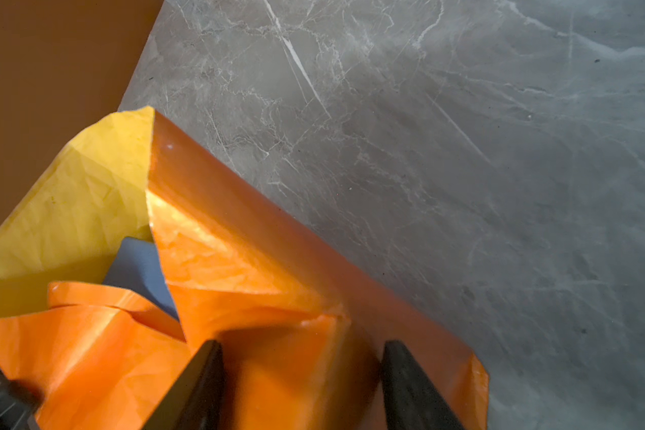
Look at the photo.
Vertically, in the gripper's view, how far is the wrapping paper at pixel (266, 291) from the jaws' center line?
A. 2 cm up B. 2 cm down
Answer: A. 2 cm up
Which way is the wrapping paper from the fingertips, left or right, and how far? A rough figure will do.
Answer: 1 cm to the left.
